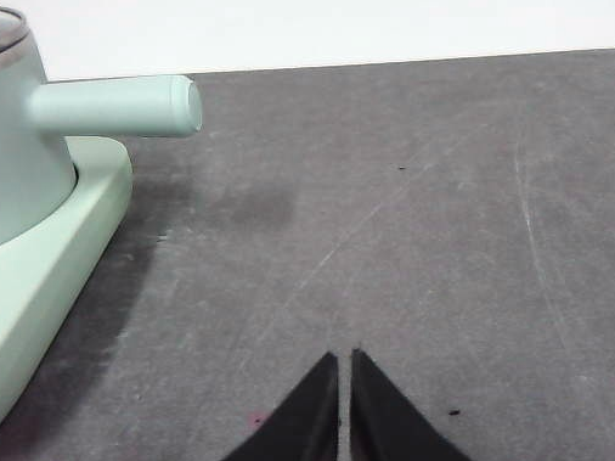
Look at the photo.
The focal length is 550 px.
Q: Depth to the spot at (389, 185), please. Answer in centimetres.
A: 42.6cm.
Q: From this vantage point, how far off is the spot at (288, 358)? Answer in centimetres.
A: 28.1cm.
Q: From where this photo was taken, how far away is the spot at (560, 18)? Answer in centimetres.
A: 65.8cm.
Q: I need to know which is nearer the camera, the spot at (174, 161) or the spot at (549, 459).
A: The spot at (549, 459).
